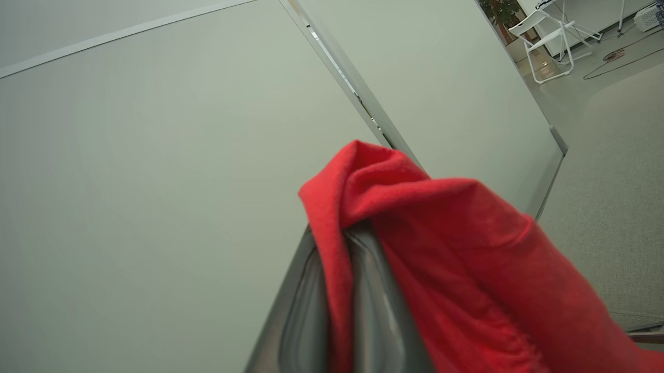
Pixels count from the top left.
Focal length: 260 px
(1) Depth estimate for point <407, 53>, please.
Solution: 87.6 cm
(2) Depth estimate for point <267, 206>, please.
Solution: 53.8 cm
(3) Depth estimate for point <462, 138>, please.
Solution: 90.6 cm
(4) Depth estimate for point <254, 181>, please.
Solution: 53.4 cm
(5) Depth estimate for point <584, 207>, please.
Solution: 53.8 cm
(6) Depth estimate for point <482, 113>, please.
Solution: 99.6 cm
